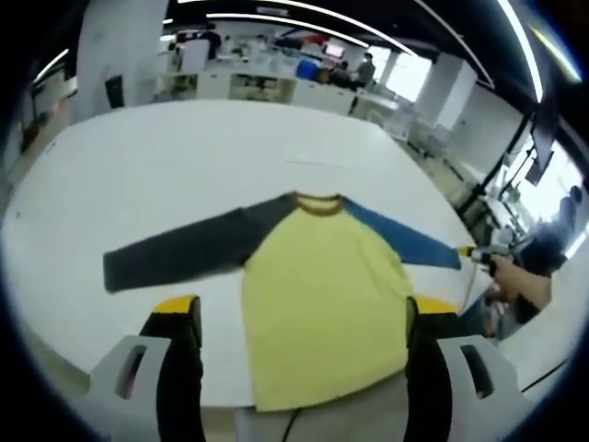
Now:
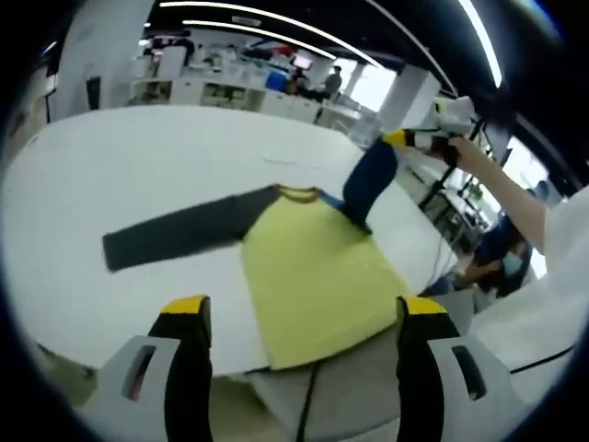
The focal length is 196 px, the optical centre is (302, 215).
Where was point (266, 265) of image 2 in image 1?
[268, 296]
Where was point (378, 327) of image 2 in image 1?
[387, 369]
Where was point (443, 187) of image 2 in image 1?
[484, 193]
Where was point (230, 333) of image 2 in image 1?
[220, 367]
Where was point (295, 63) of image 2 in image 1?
[328, 52]
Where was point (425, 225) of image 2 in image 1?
[460, 235]
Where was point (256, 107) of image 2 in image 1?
[288, 97]
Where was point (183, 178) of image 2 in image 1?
[190, 187]
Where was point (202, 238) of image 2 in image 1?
[201, 260]
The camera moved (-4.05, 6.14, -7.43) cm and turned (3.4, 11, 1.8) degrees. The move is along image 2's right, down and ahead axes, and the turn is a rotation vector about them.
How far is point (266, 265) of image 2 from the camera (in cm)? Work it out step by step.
In image 1: (268, 296)
Lens distortion: too large to triangulate
Depth by eye ≈ 35.1 cm
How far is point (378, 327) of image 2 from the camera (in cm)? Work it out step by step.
In image 1: (387, 369)
Lens distortion: too large to triangulate
Depth by eye ≈ 32.6 cm
